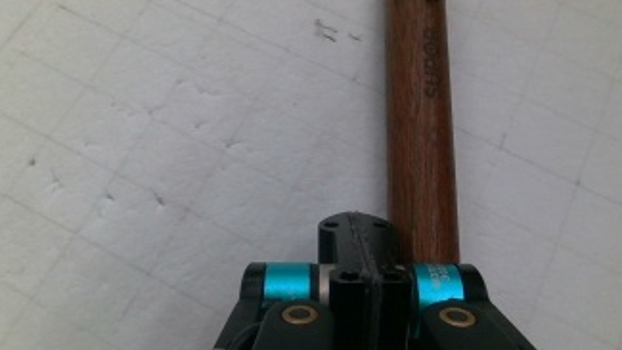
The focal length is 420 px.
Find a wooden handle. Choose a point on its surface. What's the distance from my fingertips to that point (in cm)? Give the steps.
Where the fingertips would meet: pixel (347, 257), depth ≈ 11.4 cm
Wooden handle: pixel (423, 215), depth ≈ 9.4 cm
Ahead = object depth - fingertip depth = 9.4 - 11.4 = -2.0 cm
Right of the fingertips ≈ 1.6 cm
Down from the fingertips ≈ -1.1 cm
Total distance = sqrt(ahead^2 + right^2 + down^2) = sqrt((-2.0)^2 + 1.6^2 + (-1.1)^2) = 2.8 cm
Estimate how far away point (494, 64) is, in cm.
13.0
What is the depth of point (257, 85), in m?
0.126
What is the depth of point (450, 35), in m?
0.132
